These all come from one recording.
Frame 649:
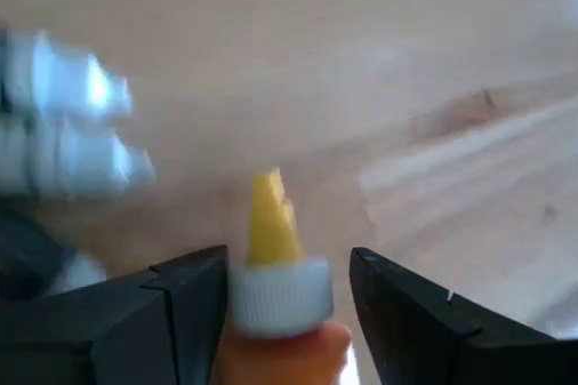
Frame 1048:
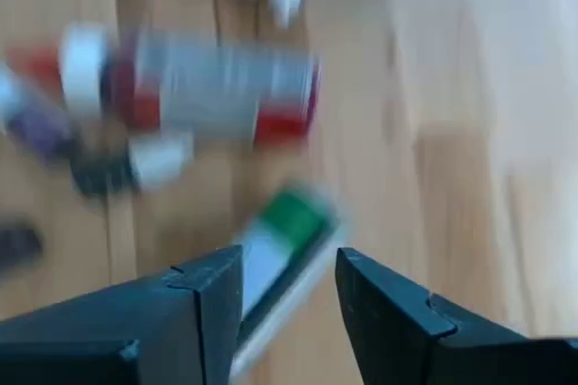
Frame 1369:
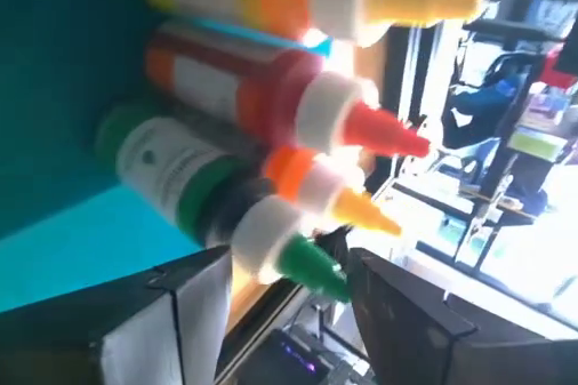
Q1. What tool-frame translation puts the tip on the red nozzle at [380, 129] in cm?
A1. right 2.8 centimetres, up 3.5 centimetres and forward 2.2 centimetres

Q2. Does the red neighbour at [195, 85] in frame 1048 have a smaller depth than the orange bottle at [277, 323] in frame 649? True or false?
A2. false

